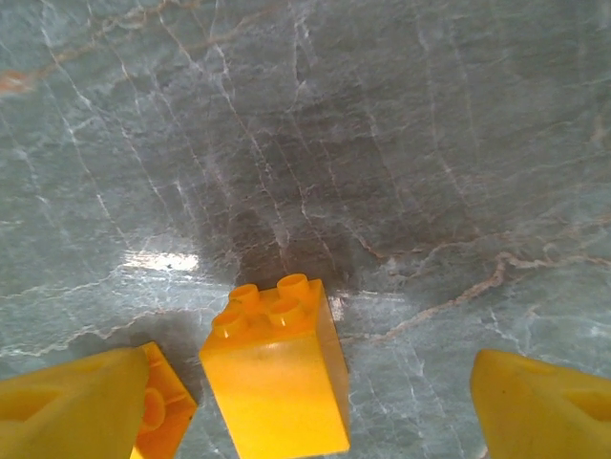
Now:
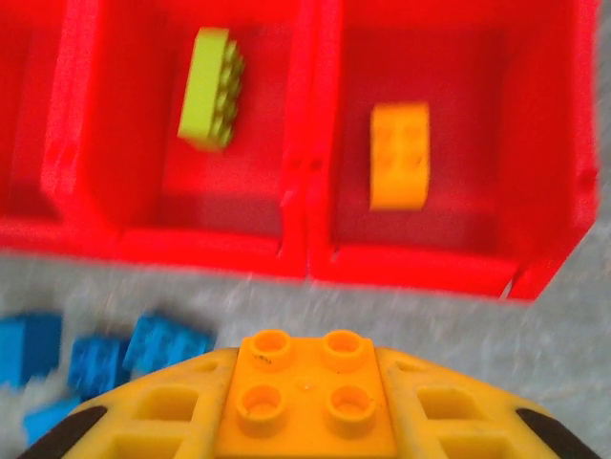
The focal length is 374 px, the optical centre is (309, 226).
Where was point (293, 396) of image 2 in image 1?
moved
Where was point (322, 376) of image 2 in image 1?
moved
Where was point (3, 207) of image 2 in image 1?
out of view
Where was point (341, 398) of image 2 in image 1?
moved
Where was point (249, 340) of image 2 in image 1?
moved
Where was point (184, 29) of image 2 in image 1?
out of view
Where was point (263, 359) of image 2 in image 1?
moved
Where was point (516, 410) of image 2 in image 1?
on the gripper
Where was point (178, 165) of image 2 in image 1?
out of view
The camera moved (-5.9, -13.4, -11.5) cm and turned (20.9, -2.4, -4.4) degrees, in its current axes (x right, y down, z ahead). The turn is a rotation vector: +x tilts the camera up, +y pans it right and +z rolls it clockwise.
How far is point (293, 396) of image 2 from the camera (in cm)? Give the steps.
Same point in image 1: it moved, so can't triangulate
Estimated depth ~ 6.5 cm
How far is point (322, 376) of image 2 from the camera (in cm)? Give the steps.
Same point in image 1: it moved, so can't triangulate
Estimated depth ~ 7.0 cm
